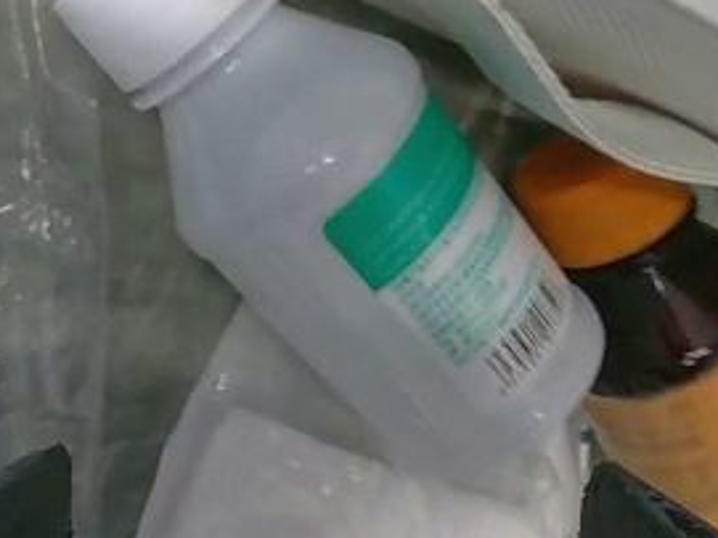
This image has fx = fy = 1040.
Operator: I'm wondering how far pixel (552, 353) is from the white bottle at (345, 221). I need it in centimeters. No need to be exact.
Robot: Roughly 4 centimetres.
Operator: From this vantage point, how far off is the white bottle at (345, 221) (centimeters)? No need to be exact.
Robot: It's 15 centimetres away.
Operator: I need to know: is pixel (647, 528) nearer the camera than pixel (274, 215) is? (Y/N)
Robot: Y
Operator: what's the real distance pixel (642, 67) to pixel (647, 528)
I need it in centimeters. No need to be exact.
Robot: About 6 centimetres apart.
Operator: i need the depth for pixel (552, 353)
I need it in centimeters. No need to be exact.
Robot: Around 16 centimetres.
